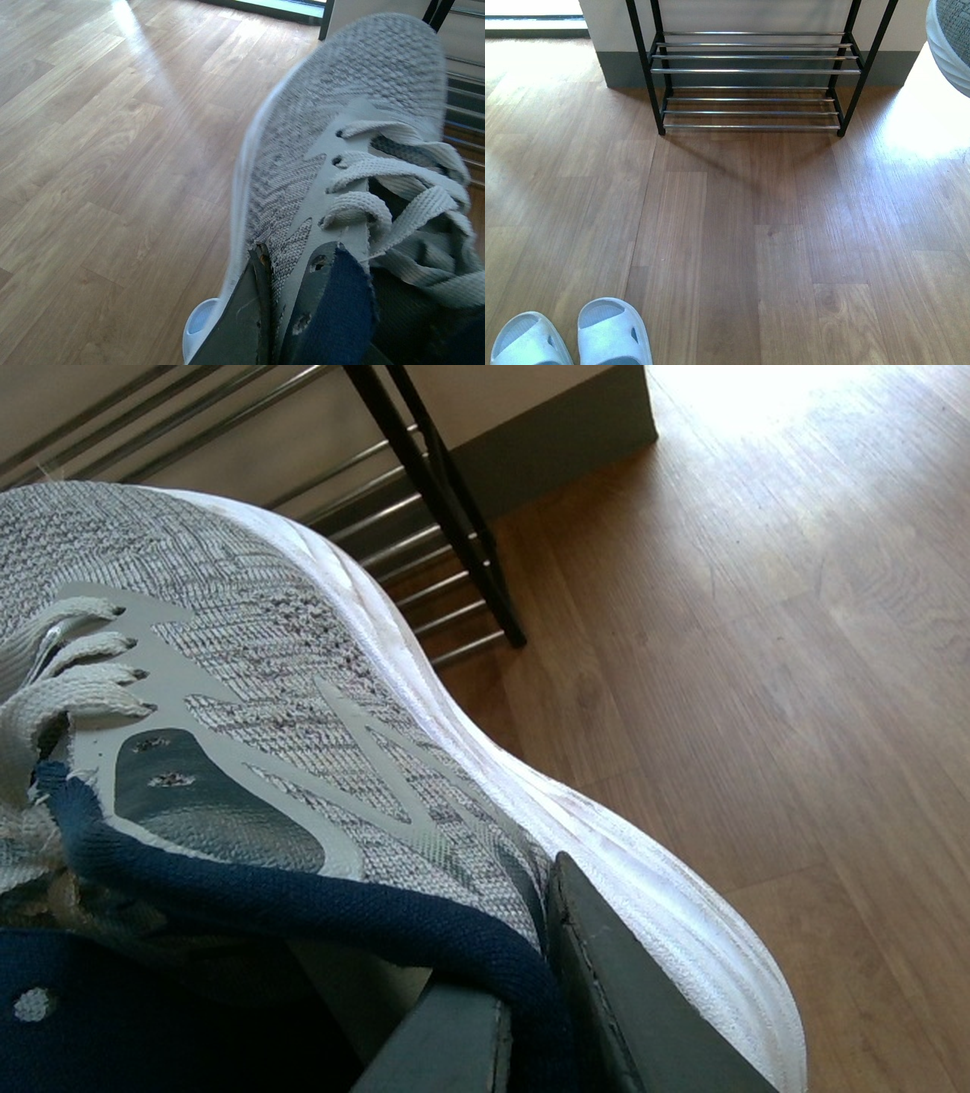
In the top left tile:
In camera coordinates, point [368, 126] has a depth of 0.113 meters.
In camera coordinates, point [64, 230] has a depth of 0.644 meters.
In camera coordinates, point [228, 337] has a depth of 0.060 meters.
